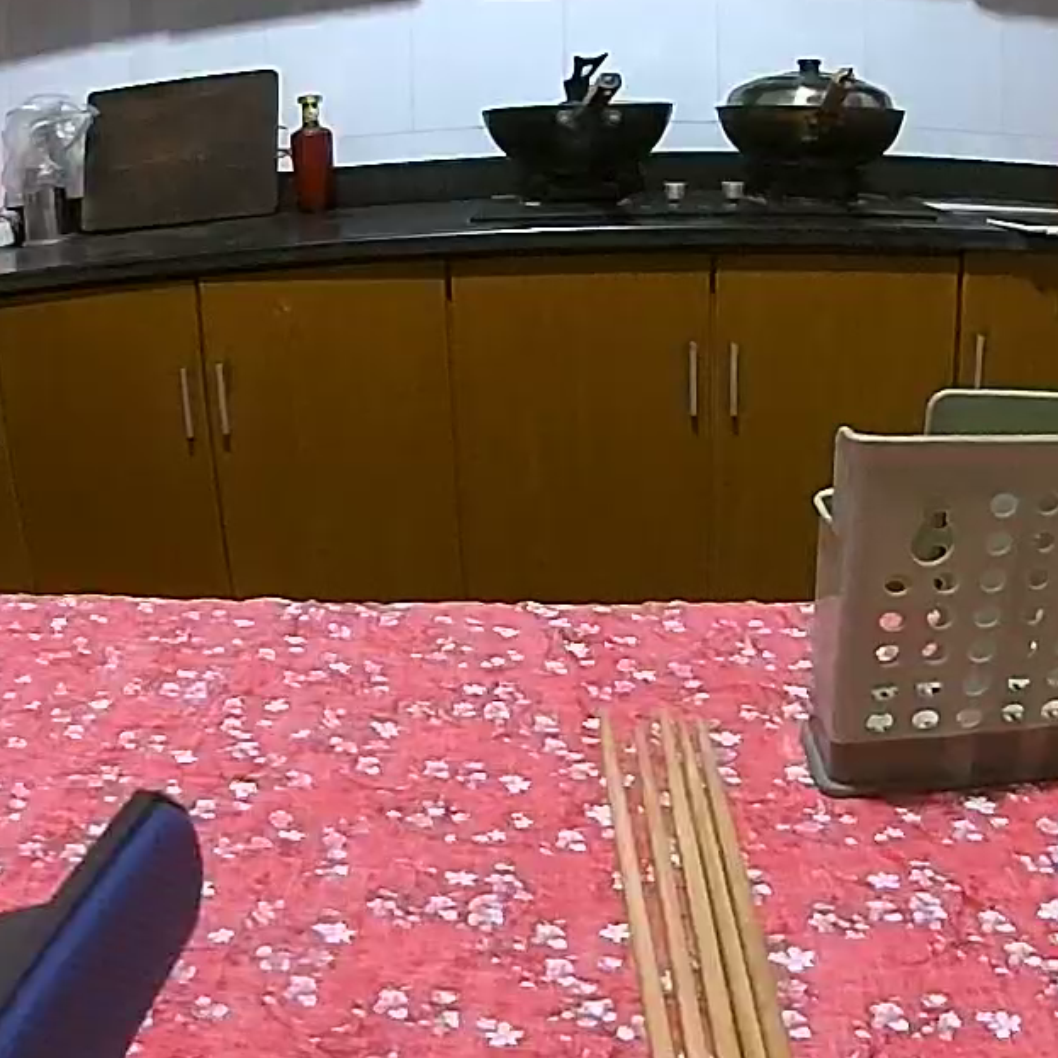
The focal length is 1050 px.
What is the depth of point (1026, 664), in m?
0.376
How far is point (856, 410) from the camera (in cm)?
155.4
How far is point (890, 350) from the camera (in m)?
1.527
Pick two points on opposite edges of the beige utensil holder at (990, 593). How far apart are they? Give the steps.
True size ≈ 15.8 cm
Edges: (988, 785), (1005, 389)
Apparent size = √((1005 − 988)² + (785 − 389)²) = 396 px
